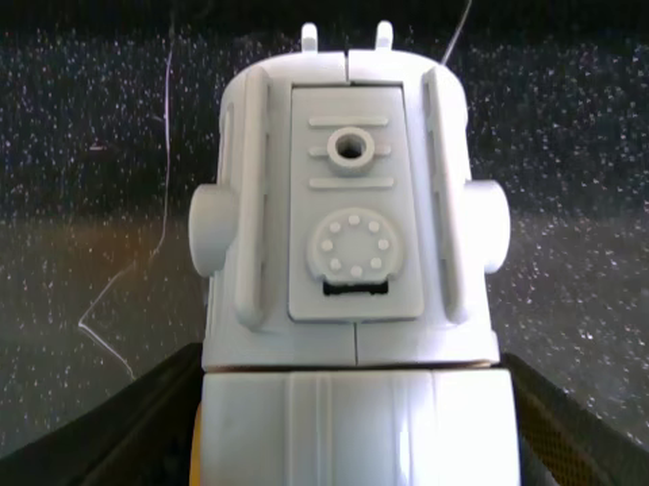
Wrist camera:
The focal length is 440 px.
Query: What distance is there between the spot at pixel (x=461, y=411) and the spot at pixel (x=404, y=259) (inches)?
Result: 1.0 in.
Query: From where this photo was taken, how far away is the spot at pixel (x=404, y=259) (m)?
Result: 0.074 m.
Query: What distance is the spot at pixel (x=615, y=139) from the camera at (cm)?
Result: 15.2 cm.
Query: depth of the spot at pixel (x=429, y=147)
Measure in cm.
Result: 8.2 cm.
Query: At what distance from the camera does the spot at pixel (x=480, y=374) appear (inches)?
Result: 2.7 in.
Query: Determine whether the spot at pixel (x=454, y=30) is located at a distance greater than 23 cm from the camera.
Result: No.
